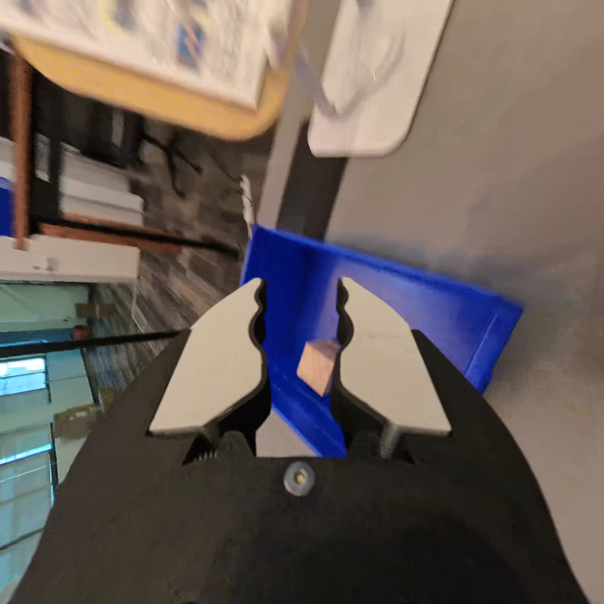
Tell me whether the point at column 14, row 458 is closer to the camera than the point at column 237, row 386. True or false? False.
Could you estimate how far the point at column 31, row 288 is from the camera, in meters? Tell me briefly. Around 4.53 m.
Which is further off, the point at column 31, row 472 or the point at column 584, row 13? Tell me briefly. The point at column 31, row 472, by depth.
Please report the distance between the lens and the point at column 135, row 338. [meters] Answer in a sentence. Its depth is about 1.45 m.
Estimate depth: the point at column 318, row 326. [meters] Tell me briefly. Estimated at 0.40 m.
